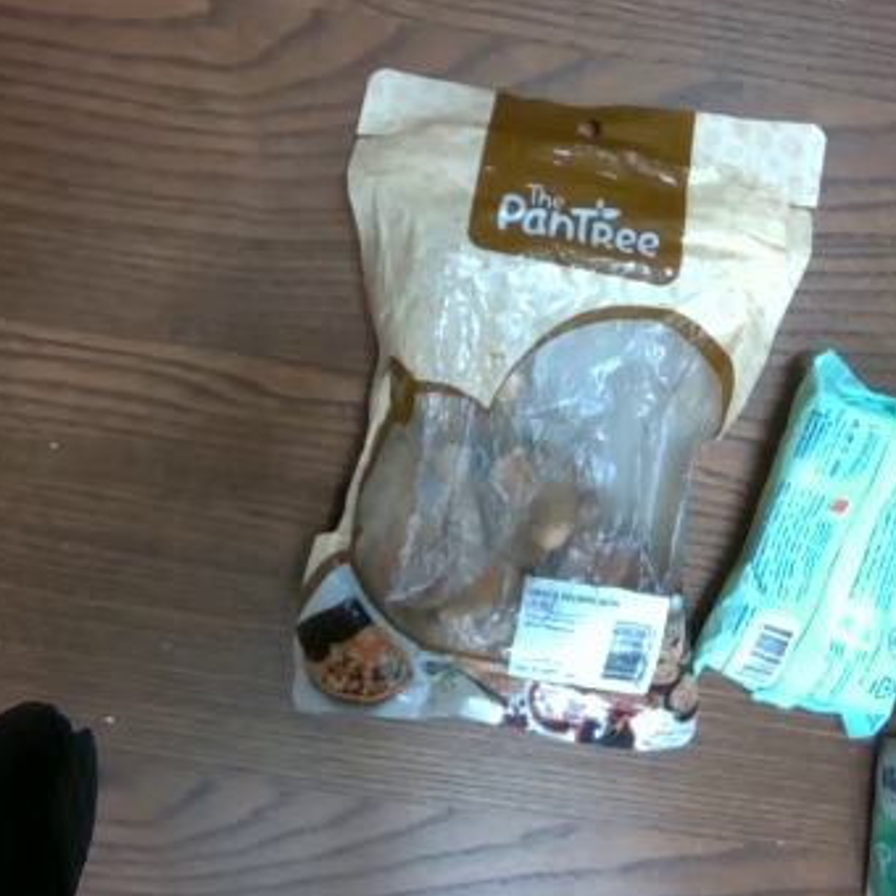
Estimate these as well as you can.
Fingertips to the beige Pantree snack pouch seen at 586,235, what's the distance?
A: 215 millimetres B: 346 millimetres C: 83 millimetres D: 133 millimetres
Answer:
A
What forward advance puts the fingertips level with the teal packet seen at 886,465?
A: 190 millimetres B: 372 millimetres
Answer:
A
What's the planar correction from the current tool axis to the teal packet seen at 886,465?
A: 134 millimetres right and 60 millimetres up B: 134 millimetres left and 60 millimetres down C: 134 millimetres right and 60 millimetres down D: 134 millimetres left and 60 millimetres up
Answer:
C
